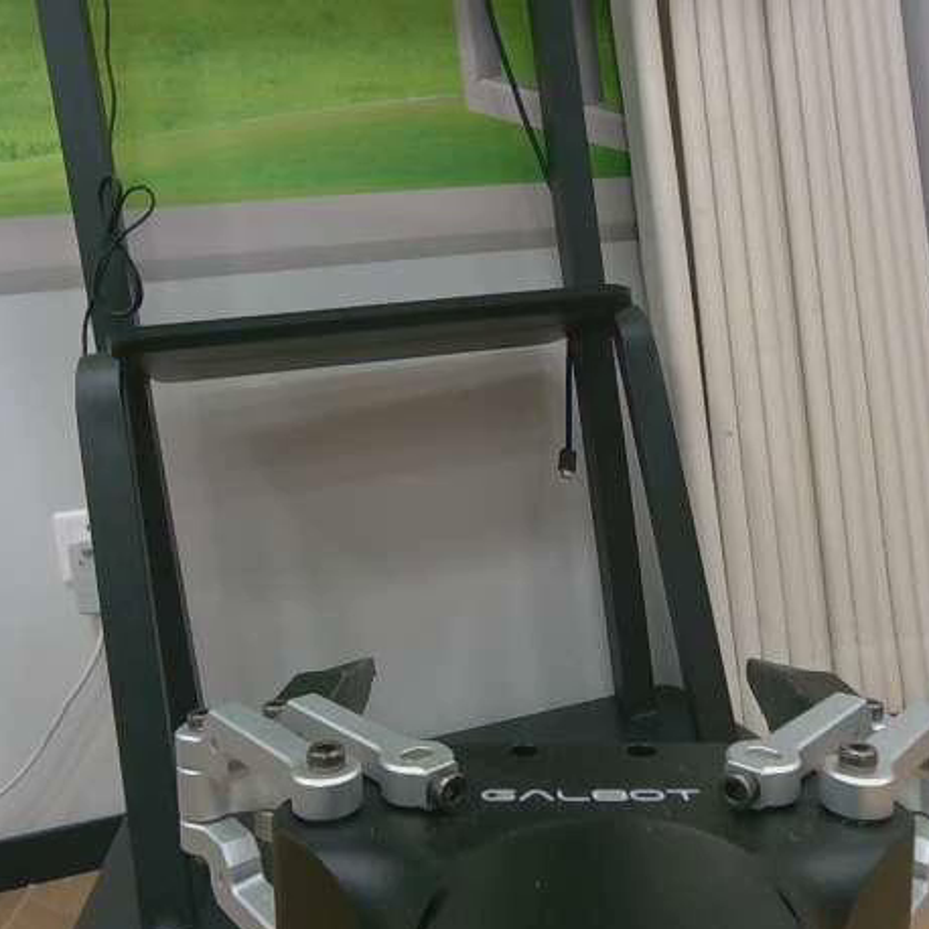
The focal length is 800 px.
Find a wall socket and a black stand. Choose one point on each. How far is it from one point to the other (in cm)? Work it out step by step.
Wall socket: pixel (72, 526), depth ≈ 91.8 cm
Black stand: pixel (149, 917), depth ≈ 65.1 cm
Difference across the image ≈ 38.1 cm
Depth difference = 91.8 − 65.1 = 26.7 cm
Total distance = √(difference across the image² + depth difference²) = √(38.1² + 26.7²) = 46.5 cm
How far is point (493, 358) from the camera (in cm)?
103.2
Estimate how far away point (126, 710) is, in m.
0.66
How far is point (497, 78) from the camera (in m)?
1.01
